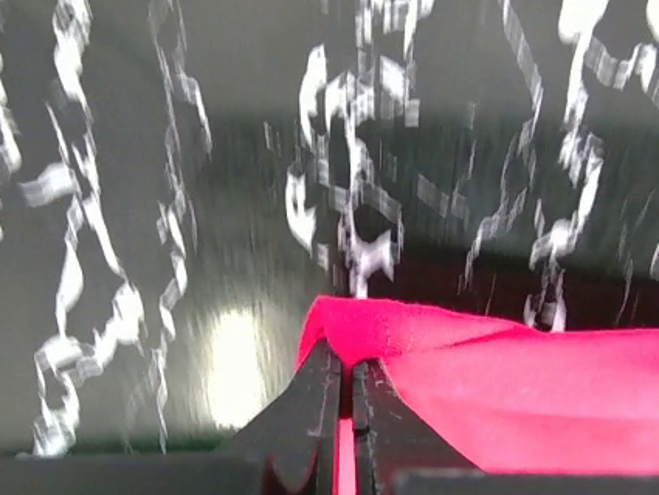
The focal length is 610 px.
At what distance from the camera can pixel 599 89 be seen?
0.264 m

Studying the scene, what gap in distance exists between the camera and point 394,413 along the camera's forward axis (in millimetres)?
95

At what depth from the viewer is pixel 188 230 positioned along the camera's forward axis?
26.8 cm

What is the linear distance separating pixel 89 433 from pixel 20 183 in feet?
0.374

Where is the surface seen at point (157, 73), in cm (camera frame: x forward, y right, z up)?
(26.4, -7.3, 7.4)

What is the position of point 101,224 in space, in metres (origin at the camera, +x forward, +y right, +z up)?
(0.268, -0.099, 0.010)

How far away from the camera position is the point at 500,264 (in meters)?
0.268

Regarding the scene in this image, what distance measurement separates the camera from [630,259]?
0.878 ft

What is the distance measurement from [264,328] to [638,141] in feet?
0.611

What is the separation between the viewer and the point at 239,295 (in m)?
0.269

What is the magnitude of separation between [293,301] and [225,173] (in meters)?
0.063

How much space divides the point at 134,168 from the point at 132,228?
2.6cm

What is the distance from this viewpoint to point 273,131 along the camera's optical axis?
266 millimetres

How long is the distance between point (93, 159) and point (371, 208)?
0.122 m

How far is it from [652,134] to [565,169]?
0.139 feet

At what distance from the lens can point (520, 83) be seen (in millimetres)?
264

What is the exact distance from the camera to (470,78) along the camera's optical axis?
0.866ft

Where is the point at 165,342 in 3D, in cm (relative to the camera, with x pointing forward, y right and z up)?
(27.1, -7.3, -4.2)
